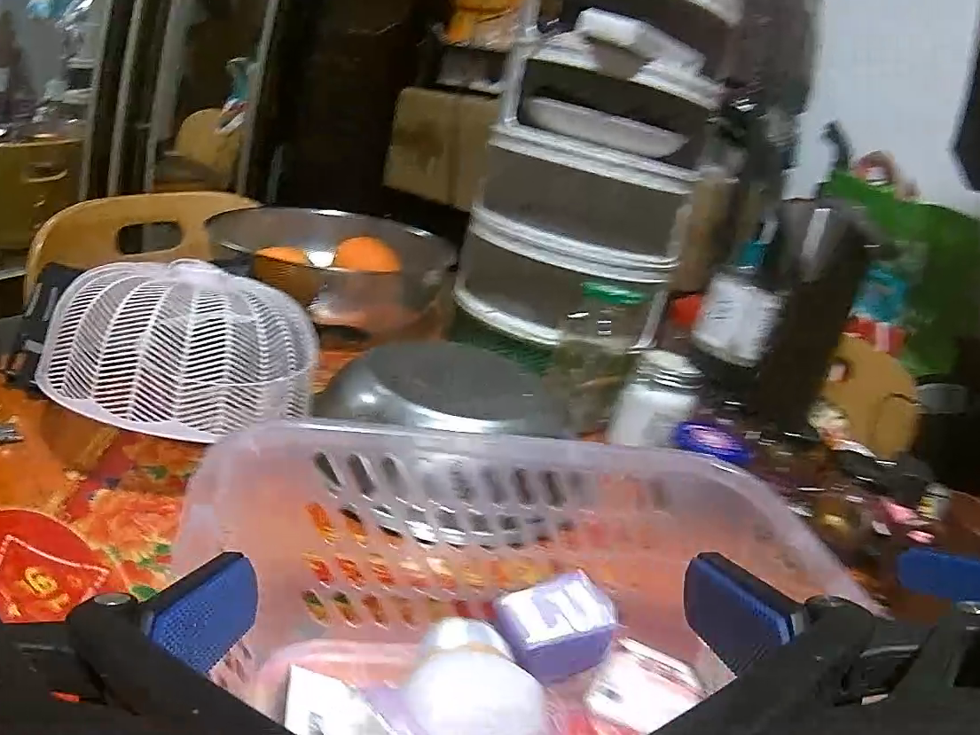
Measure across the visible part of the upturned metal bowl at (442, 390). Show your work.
Actual size: about 17.8 cm
Edges: (338, 375), (552, 395)
Apparent size = sqrt((552 - 338)^2 + (395 - 375)^2) = 215 px
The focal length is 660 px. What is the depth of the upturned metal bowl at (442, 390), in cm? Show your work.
Distance from the camera = focal length * actual size / apparent size = 660 * 17.8 / 215 = 54.6 cm
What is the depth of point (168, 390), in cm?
39.5
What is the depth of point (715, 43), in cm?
59.1
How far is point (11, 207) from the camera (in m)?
1.05
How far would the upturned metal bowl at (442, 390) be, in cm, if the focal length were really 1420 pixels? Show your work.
Distance from the camera = focal length * actual size / apparent size = 1420 * 17.8 / 215 = 117.6 cm
